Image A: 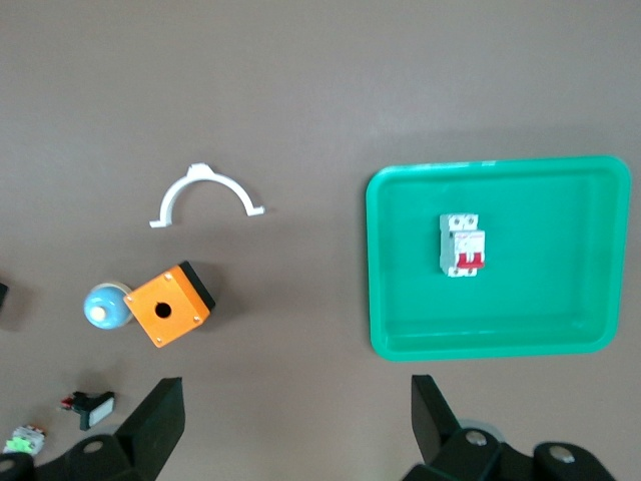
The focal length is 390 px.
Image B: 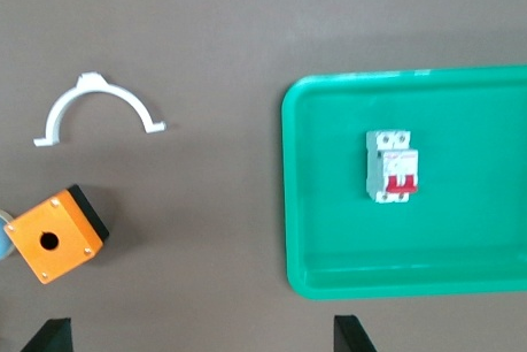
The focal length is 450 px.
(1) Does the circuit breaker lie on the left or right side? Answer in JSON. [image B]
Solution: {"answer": "right"}
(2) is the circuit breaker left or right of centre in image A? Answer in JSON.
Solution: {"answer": "right"}
